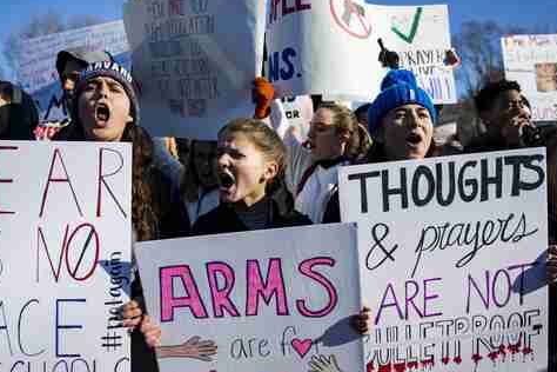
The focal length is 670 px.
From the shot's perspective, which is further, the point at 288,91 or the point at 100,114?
the point at 288,91

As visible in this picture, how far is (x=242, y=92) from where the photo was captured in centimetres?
391

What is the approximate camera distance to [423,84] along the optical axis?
627 cm

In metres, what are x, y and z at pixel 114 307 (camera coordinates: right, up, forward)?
(-0.57, -0.42, 2.29)

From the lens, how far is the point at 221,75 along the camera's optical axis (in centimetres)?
392

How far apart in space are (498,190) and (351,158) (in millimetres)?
1365

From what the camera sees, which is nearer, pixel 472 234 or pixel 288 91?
pixel 472 234

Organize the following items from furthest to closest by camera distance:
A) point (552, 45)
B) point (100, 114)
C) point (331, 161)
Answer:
1. point (552, 45)
2. point (331, 161)
3. point (100, 114)

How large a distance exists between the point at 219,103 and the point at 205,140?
254 millimetres

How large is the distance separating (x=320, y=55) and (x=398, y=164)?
171 cm

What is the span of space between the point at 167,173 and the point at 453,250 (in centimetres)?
165

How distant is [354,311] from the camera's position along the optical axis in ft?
7.63

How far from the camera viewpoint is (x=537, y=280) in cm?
256

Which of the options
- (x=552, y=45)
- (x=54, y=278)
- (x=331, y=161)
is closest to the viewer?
(x=54, y=278)

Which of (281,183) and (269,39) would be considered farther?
(269,39)

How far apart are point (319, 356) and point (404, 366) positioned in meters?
0.38

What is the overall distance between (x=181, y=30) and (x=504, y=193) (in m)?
2.24

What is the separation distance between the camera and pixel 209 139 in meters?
3.85

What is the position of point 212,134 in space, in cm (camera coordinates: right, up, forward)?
(-39, 30, 388)

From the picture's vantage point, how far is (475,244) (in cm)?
253

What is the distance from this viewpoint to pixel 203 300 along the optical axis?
232 centimetres

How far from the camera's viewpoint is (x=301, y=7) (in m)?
4.16

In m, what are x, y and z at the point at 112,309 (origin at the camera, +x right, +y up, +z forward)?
(-0.58, -0.43, 2.29)
